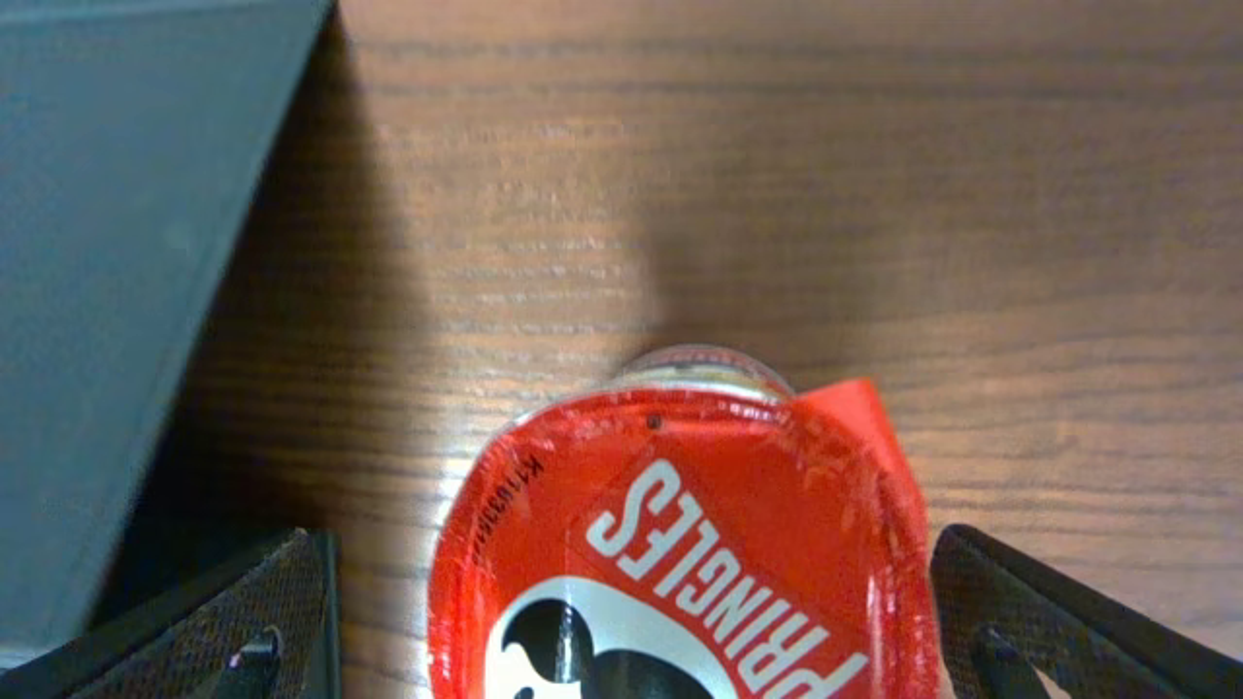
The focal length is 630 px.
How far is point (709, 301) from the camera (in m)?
0.177
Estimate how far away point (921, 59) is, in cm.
16.5
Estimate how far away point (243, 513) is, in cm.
20.5
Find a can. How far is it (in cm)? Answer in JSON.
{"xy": [680, 550], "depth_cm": 7.9}
